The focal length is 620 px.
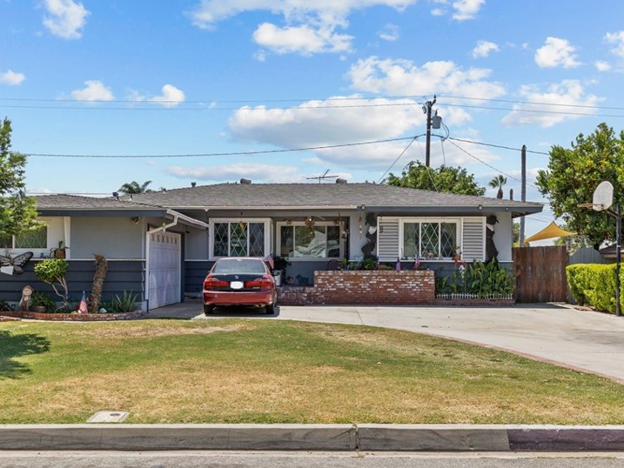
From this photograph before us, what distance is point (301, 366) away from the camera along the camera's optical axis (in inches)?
319

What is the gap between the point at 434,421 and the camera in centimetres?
563

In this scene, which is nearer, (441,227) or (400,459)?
(400,459)

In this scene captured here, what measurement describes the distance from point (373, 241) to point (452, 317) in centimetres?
516

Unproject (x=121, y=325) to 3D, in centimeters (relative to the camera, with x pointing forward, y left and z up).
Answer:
(1233, 386, -186)

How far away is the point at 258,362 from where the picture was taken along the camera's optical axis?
836cm

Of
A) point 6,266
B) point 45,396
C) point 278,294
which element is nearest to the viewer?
point 45,396

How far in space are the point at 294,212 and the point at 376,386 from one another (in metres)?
13.6

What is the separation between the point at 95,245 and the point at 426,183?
84.2 ft

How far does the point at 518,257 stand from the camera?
2094 cm

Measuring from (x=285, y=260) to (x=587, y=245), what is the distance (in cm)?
1505

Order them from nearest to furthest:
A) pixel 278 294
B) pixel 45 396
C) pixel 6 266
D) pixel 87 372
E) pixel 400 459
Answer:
pixel 400 459 < pixel 45 396 < pixel 87 372 < pixel 6 266 < pixel 278 294

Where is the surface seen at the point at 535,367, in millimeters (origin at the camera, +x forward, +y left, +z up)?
(8456, -3034, -1817)

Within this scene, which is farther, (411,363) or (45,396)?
(411,363)

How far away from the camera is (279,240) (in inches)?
814

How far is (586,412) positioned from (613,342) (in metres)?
6.27

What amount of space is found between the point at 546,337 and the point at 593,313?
5779 mm

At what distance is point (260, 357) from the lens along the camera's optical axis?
869 cm

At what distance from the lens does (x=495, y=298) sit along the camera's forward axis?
19.4 metres

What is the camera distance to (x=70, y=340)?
10151mm

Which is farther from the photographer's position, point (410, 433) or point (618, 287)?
point (618, 287)

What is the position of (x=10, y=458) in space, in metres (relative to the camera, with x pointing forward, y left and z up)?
(4.97, 2.49, -1.86)

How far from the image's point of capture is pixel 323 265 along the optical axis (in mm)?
20547
